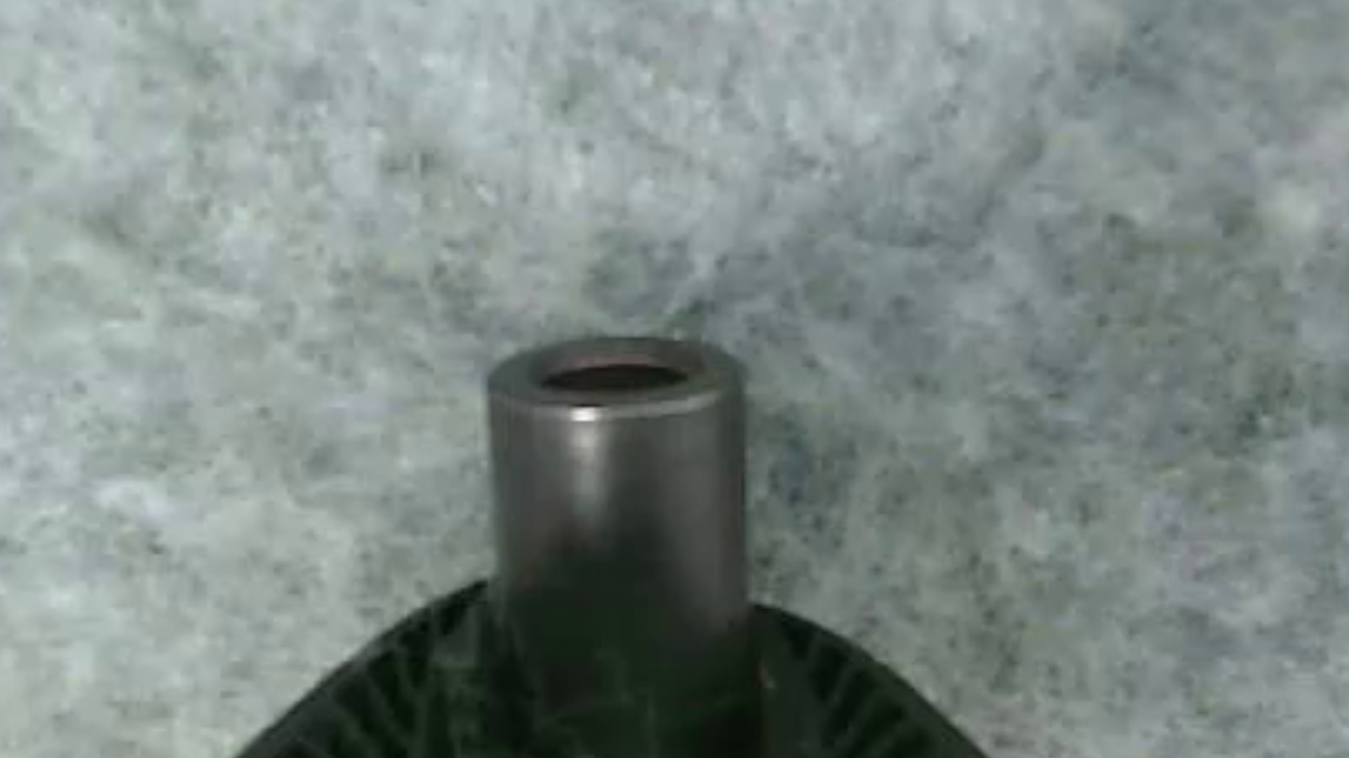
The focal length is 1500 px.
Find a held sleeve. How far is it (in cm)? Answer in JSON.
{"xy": [616, 512], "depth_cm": 10.4}
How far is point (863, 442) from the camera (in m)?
0.126
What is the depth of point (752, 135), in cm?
12.1
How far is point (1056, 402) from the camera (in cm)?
12.7
